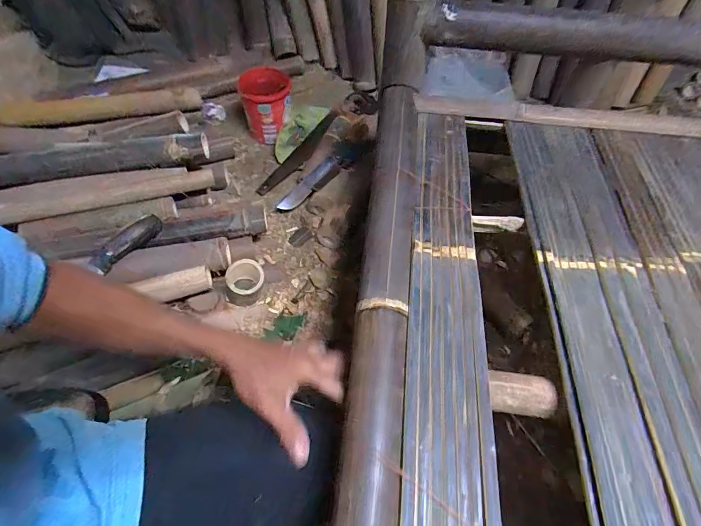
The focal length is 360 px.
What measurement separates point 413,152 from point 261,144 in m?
0.594

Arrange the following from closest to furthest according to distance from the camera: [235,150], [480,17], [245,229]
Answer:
[480,17] → [245,229] → [235,150]

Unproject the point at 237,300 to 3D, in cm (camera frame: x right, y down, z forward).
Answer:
(-24.8, 8.2, 79.9)

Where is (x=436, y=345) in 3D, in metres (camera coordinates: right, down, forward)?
(0.102, 0.098, 0.432)

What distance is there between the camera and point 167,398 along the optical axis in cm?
61.9

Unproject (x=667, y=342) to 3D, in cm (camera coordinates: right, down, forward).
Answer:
(36.3, 9.1, 41.6)

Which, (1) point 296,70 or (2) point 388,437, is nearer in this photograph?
(2) point 388,437

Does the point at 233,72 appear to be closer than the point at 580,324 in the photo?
No

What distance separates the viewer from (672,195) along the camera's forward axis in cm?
77.0

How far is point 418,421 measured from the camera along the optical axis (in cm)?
38.0

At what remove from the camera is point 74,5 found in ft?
3.678

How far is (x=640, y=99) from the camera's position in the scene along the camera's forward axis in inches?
52.12

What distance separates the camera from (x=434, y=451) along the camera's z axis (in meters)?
0.363

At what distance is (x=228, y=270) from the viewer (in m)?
0.763

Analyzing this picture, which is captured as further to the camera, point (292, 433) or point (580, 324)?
point (580, 324)

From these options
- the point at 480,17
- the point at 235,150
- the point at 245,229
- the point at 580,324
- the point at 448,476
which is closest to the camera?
the point at 448,476

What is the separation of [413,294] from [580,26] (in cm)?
53.5

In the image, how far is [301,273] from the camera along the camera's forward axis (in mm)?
851

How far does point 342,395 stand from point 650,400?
34.0 cm

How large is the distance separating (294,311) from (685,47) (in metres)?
0.869

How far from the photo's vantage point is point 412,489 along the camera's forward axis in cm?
34.5

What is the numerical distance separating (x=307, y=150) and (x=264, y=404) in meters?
0.801

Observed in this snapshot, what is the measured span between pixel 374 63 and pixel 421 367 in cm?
96.5
